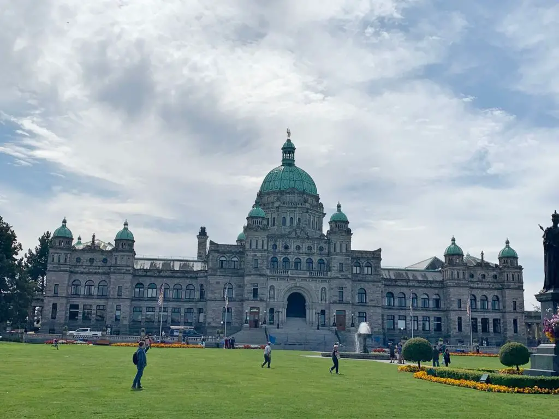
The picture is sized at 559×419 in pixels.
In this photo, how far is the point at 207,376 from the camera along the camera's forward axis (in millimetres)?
32469

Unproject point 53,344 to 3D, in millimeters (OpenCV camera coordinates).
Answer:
(-25040, 14951, 66562)

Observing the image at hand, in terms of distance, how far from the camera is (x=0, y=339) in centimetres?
7581

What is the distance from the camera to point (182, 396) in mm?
24078

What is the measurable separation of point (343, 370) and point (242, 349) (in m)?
31.5

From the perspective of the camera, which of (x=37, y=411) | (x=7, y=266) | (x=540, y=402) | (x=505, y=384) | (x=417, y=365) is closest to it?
(x=37, y=411)

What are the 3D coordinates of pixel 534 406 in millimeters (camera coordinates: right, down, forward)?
(10057, 7777, 23703)

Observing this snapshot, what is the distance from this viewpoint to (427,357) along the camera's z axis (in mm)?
40938

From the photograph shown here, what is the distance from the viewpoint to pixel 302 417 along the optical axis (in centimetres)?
1995

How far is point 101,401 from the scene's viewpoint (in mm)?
21844

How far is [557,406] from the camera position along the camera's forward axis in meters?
23.7

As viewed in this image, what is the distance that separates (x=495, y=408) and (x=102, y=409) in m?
14.5

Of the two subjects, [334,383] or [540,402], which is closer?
[540,402]

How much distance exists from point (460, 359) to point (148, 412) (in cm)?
4918

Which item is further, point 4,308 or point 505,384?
point 4,308

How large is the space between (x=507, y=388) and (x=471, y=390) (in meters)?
1.67

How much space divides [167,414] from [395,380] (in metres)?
17.8

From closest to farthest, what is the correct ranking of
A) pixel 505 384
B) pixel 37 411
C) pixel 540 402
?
pixel 37 411
pixel 540 402
pixel 505 384

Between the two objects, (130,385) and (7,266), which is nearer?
(130,385)

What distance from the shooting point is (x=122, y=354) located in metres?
51.2

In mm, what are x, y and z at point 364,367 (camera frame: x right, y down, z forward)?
(6399, 11914, 45344)

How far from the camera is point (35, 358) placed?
1667 inches

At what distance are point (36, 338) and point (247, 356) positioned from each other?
118 ft
